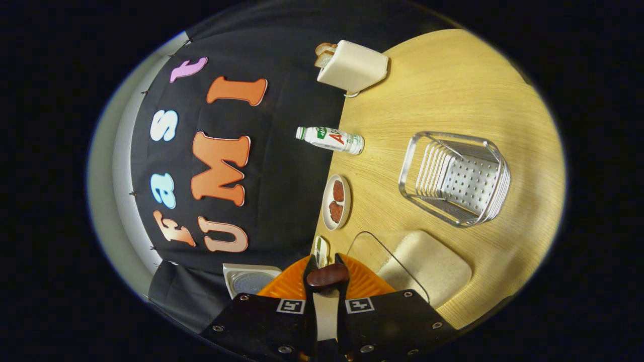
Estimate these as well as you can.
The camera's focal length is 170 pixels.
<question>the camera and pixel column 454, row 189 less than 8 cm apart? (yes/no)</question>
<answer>No</answer>
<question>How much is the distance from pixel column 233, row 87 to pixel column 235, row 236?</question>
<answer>95.3 cm</answer>
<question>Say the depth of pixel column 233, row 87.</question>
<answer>56.0 cm</answer>
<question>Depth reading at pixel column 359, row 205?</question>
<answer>43.8 cm</answer>
